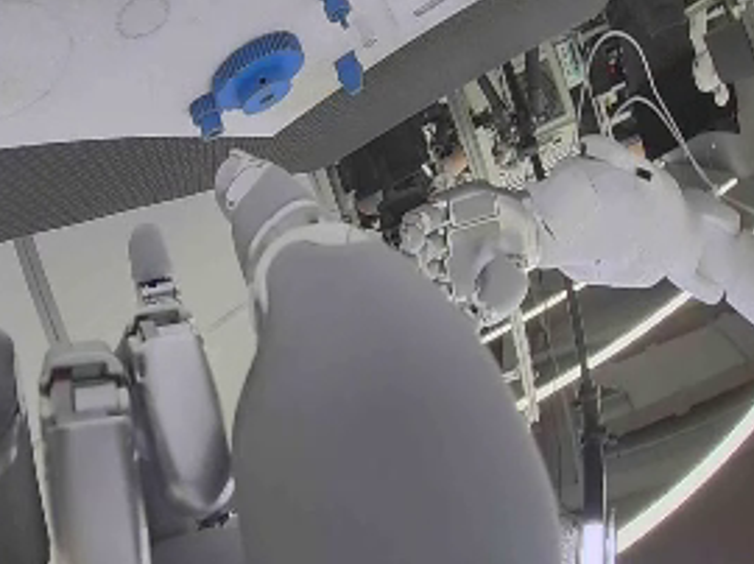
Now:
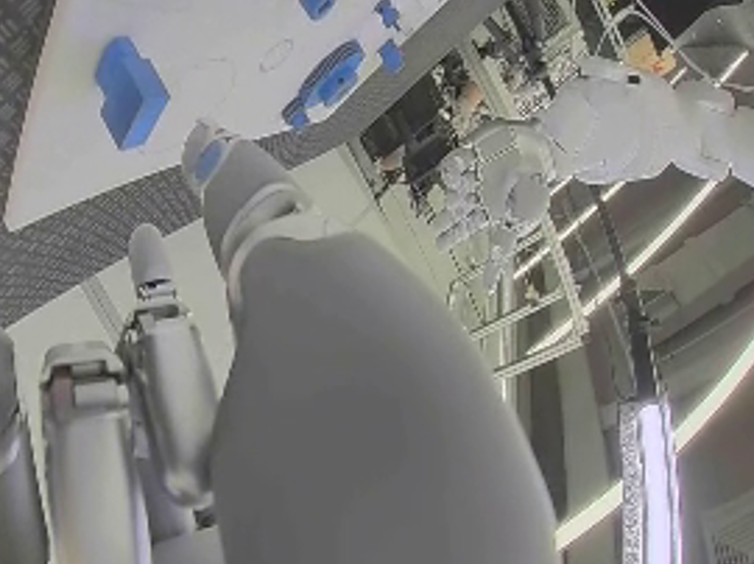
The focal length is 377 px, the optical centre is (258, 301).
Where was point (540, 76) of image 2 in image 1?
[529, 153]
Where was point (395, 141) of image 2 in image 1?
[374, 183]
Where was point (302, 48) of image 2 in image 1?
[193, 17]
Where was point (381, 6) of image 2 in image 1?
out of view
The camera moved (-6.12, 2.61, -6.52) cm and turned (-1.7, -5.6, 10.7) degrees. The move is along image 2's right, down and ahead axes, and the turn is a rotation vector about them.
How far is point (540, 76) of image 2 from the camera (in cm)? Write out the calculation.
Match in image 1: (529, 153)
Lens distortion: too large to triangulate
Estimated depth ≈ 65.7 cm
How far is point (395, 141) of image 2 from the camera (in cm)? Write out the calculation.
Match in image 1: (374, 183)
Lens distortion: too large to triangulate
Estimated depth ≈ 187.4 cm
